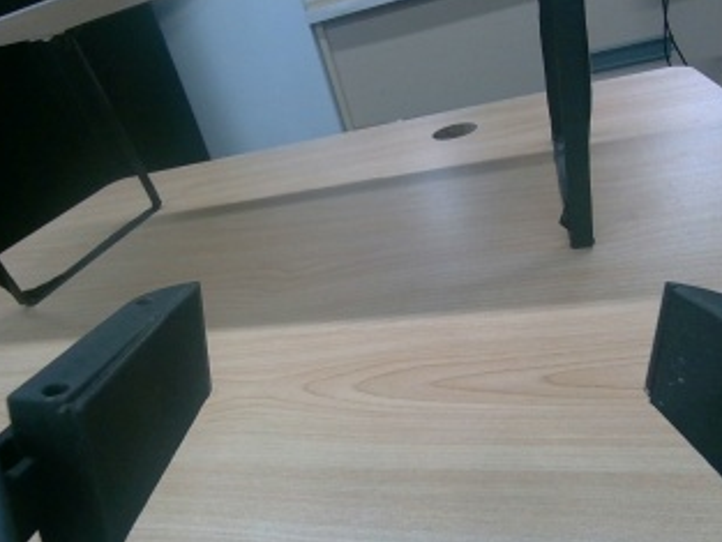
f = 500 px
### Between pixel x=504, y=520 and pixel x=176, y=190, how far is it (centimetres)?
Around 50.6 centimetres.

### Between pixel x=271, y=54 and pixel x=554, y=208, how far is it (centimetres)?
Around 167.3 centimetres.

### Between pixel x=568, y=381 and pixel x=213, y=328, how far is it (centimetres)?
Around 18.0 centimetres.

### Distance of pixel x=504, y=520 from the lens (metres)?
It's 0.134 metres away.

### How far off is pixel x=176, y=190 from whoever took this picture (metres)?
The depth is 0.552 metres.

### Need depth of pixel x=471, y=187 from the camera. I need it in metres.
0.338 metres or so.

